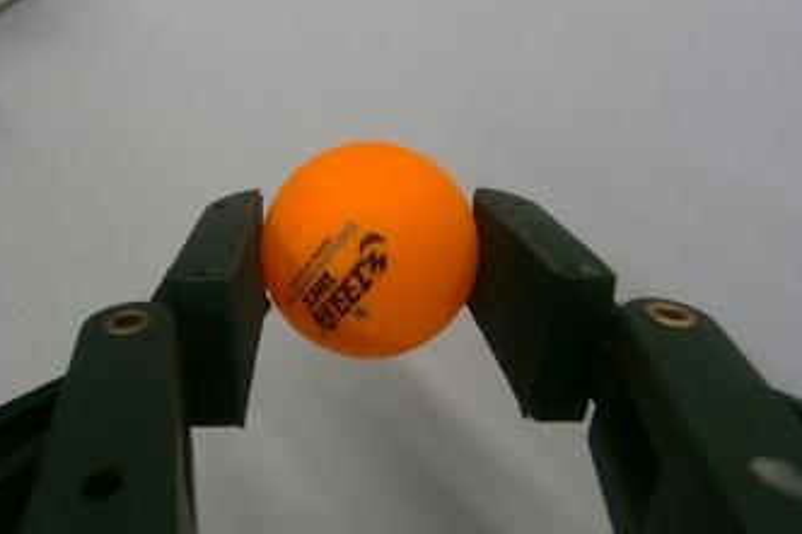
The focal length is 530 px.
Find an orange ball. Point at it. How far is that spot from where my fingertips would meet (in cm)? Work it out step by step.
Where the fingertips would meet: at (371, 274), depth ≈ 11.2 cm
Orange ball: at (368, 245), depth ≈ 8.7 cm
Ahead = object depth - fingertip depth = 8.7 - 11.2 = -2.5 cm
Right of the fingertips ≈ -0.3 cm
Down from the fingertips ≈ -0.6 cm
Straight-line distance = √(ahead² + right² + down²) = √((-2.5)² + (-0.3)² + (-0.6)²) = 2.6 cm
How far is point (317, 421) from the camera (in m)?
0.150
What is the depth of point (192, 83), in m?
0.248
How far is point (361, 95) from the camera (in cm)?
22.0
